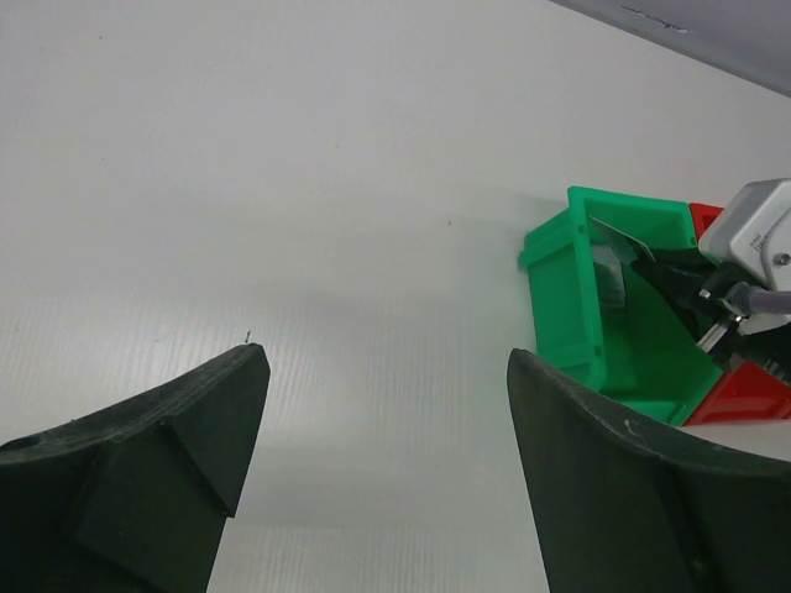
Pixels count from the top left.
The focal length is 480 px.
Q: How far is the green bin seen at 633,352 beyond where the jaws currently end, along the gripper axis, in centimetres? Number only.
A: 14.4
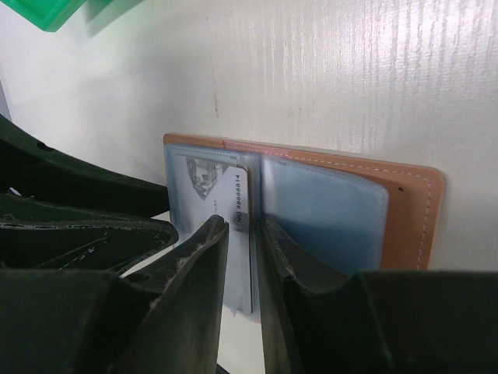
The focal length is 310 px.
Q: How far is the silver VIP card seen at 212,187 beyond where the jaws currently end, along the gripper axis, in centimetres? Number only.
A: 2.2
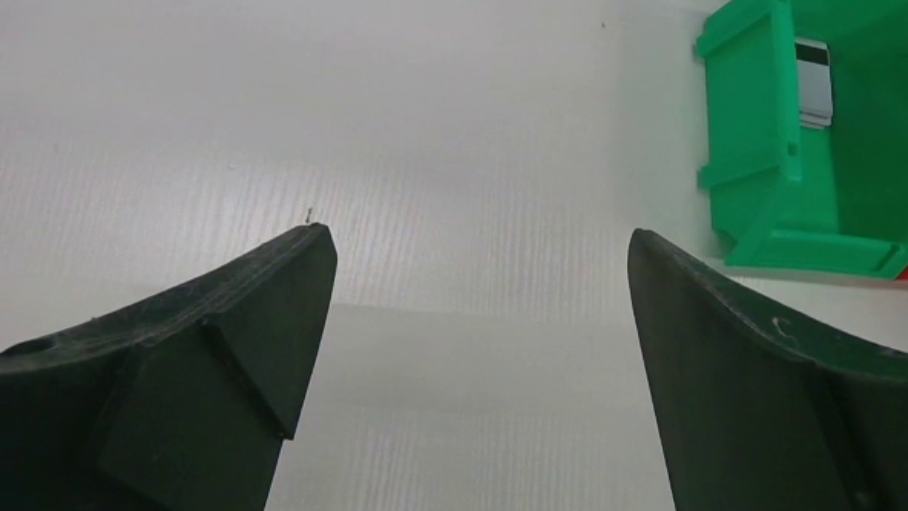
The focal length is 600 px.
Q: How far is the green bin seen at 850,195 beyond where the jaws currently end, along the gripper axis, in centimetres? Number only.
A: 15.3
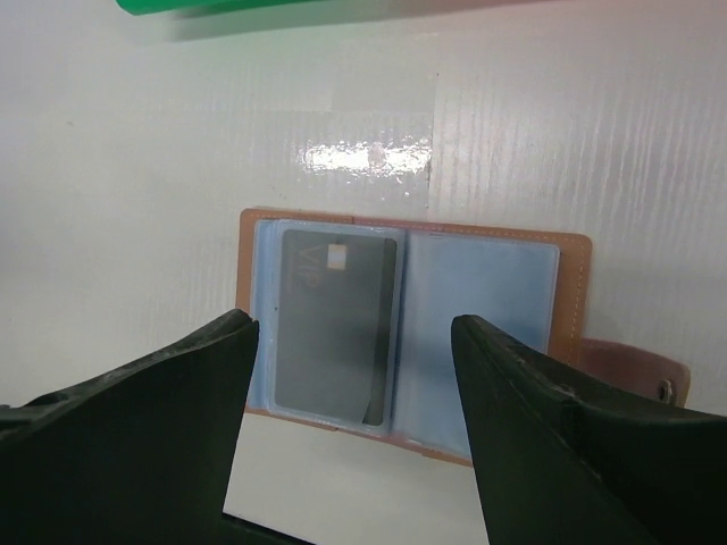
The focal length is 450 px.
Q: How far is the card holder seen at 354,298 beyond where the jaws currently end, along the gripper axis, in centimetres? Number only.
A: 3.8
